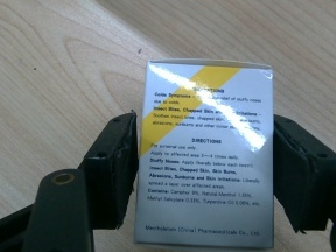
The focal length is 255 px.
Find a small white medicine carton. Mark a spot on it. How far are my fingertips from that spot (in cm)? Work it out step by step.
Where the fingertips would meet: at (196, 130), depth ≈ 11.2 cm
Small white medicine carton: at (204, 155), depth ≈ 8.3 cm
Forward = object depth - fingertip depth = 8.3 - 11.2 = -2.9 cm
Right of the fingertips ≈ 0.0 cm
Down from the fingertips ≈ 0.7 cm
Straight-line distance = sqrt(forward^2 + right^2 + down^2) = sqrt((-2.9)^2 + 0.0^2 + 0.7^2) = 3.0 cm
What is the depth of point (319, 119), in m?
0.134
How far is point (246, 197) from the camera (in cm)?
8.1
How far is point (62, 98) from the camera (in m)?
0.133
